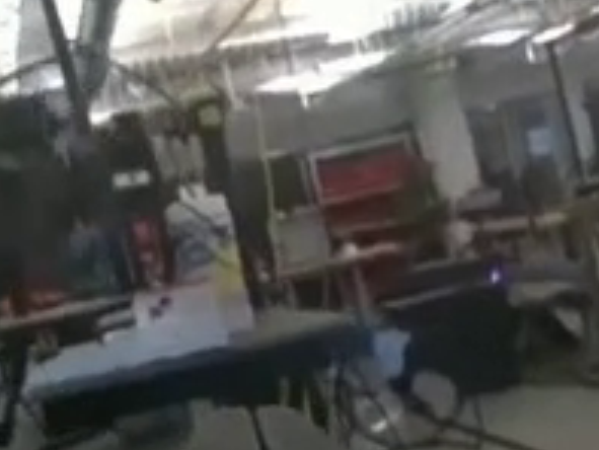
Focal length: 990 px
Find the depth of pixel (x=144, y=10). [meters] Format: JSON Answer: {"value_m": 4.495}
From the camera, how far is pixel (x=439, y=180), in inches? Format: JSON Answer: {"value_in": 183.2}
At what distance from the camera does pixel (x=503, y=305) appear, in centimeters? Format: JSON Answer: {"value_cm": 443.1}
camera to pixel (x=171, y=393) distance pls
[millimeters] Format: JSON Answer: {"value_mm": 1269}
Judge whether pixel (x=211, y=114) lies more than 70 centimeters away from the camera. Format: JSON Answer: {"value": true}
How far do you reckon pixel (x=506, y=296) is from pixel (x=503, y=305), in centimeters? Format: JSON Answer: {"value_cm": 6.6}
